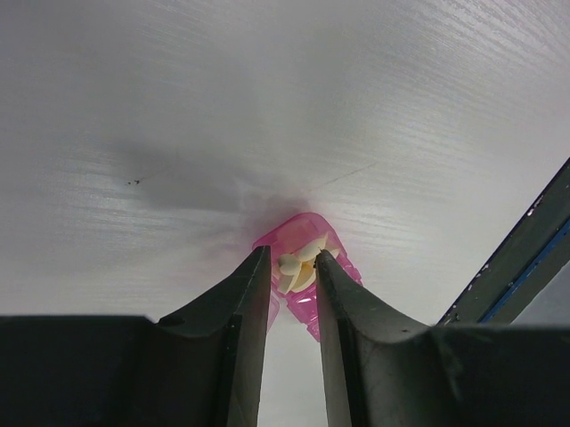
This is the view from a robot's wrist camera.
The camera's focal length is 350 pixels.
distance camera to the point at (461, 260) ... 26.4 centimeters
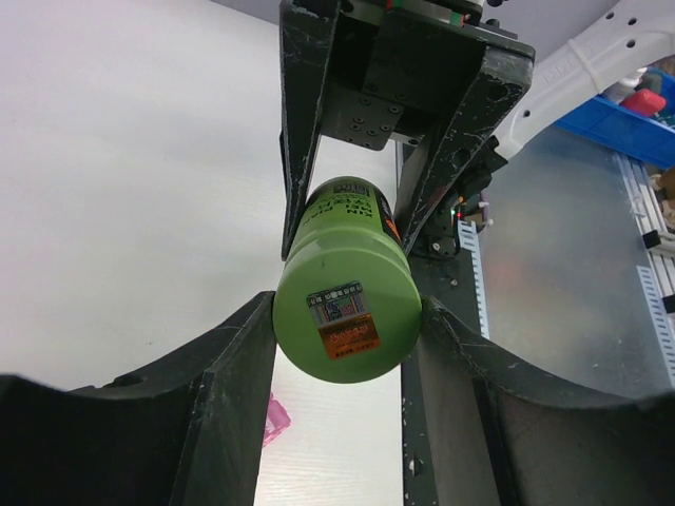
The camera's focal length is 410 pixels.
distance camera to the point at (180, 186) ... 46.6 centimeters
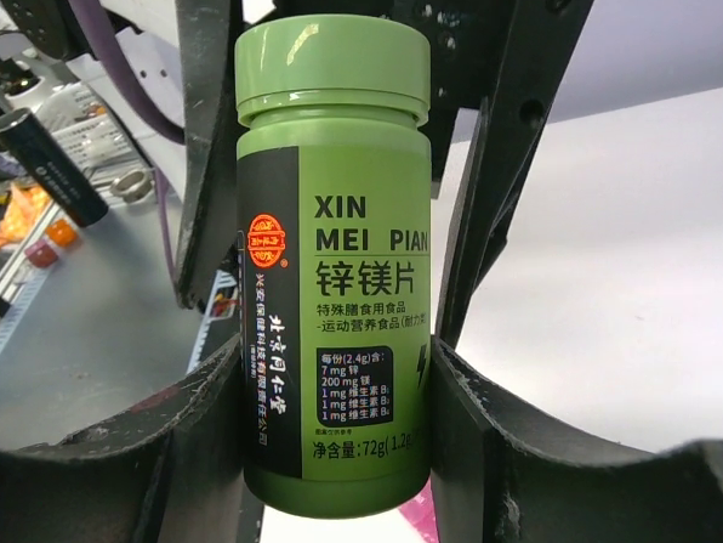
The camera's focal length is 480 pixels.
distance camera to the point at (454, 20) ... 15.7 centimeters
